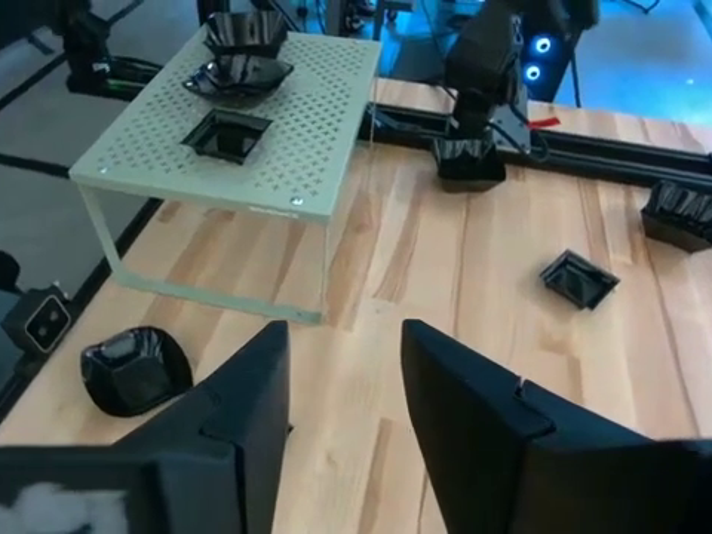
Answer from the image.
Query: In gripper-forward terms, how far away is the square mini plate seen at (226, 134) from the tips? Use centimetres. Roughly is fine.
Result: Around 35 cm to go.
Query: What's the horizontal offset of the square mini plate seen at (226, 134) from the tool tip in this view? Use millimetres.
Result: Approximately 86 mm to the left.
